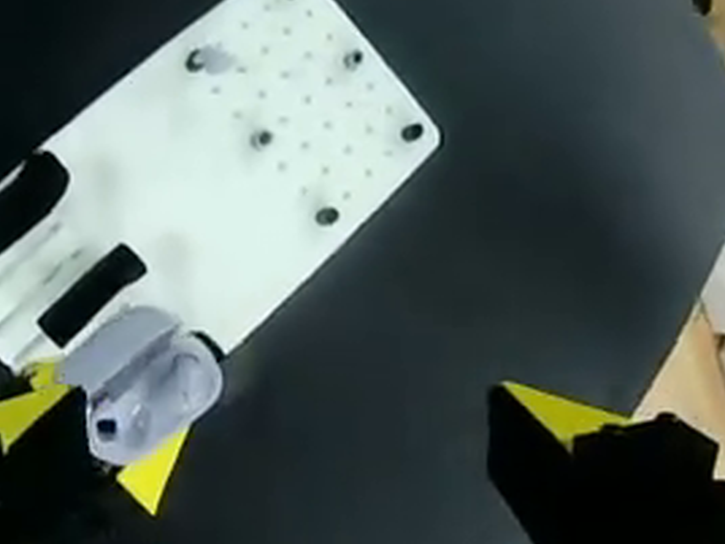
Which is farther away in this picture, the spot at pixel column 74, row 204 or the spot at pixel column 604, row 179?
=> The spot at pixel column 604, row 179
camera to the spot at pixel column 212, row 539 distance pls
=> Roughly 334 millimetres
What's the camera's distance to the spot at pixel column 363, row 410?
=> Roughly 372 millimetres
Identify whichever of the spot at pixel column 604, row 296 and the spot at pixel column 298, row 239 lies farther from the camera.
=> The spot at pixel column 604, row 296
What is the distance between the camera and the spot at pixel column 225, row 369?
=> Roughly 333 millimetres
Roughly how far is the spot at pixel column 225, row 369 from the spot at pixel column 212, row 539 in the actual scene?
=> Roughly 118 millimetres
